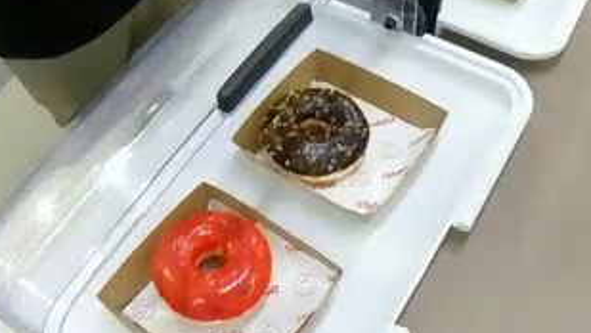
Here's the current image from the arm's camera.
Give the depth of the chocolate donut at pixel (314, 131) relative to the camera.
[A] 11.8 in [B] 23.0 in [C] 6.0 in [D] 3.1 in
B
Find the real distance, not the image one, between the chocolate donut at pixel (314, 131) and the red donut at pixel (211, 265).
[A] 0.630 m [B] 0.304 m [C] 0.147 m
C
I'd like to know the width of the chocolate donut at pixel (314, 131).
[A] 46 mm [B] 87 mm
B
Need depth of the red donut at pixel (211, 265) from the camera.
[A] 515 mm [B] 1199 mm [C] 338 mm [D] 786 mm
A
